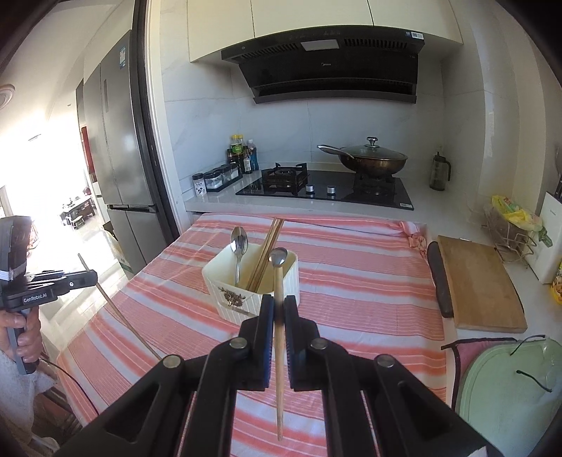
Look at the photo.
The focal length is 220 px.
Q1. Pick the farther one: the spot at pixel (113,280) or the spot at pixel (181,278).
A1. the spot at pixel (113,280)

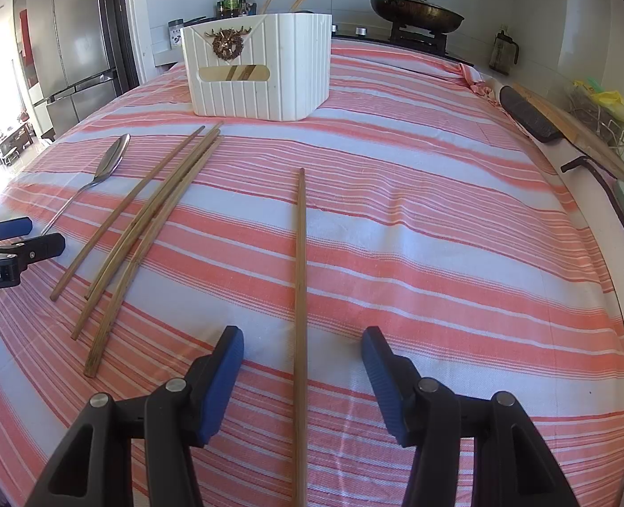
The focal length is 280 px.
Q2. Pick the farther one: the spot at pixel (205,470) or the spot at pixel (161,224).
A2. the spot at pixel (161,224)

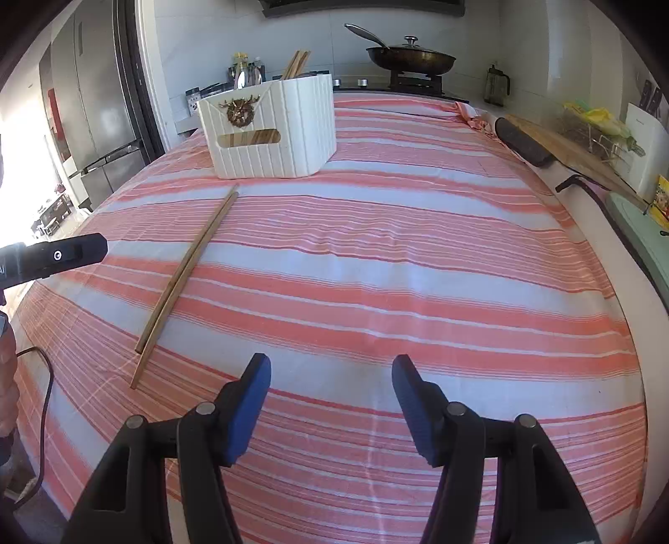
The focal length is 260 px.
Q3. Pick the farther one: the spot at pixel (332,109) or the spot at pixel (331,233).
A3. the spot at pixel (332,109)

